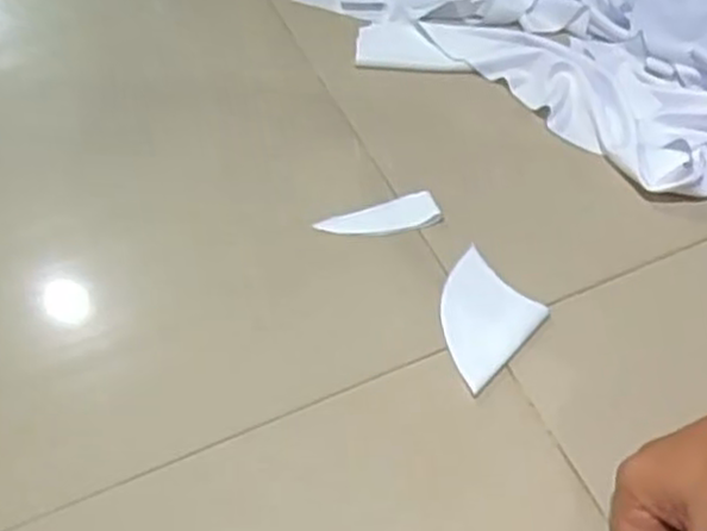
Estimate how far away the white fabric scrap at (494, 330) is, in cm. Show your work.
Edges: (546, 306), (471, 393)
Physical size ~ 7.5 cm
Size in pixels = sqrt((546 - 471)**2 + (393 - 306)**2) = 115 px
Focal length ~ 830 px
Distance from the camera = focal length * physical size / size in pixels = 830 * 7.5 / 115 = 54.1 cm
